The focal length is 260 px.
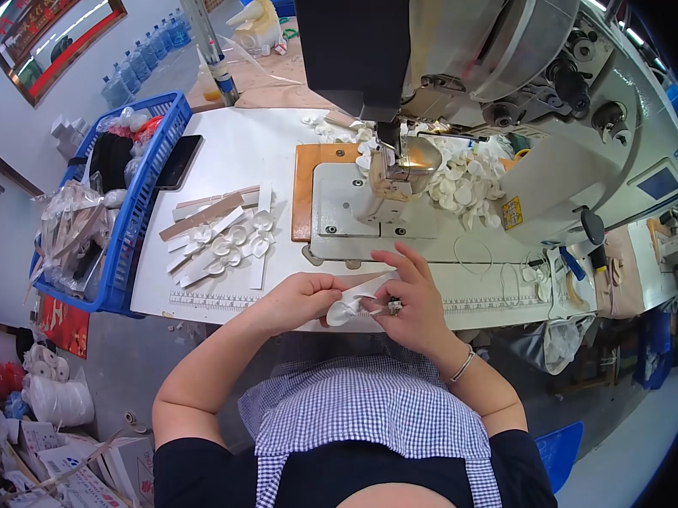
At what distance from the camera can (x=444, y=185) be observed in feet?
1.38

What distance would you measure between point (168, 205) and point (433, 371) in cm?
56.8

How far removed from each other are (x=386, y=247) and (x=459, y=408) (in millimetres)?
272

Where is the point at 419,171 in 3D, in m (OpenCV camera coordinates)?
(0.088, -0.089, 0.267)

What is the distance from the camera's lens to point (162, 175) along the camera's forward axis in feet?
1.55

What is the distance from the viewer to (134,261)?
432mm

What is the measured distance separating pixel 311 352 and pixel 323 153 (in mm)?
390

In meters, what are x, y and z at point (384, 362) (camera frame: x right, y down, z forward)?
(0.077, 0.179, 0.405)

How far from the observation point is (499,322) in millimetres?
379

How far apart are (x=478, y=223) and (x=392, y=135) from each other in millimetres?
291

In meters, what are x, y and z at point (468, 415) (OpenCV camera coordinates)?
(0.149, 0.177, 0.226)

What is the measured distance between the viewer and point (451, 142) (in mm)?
461

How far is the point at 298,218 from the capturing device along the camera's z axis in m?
0.43

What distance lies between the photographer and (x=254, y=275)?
1.334ft

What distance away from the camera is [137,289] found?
38.9cm

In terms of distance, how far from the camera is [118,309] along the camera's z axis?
38.7cm

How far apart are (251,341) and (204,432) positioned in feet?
0.42

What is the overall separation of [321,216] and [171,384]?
33.9 centimetres
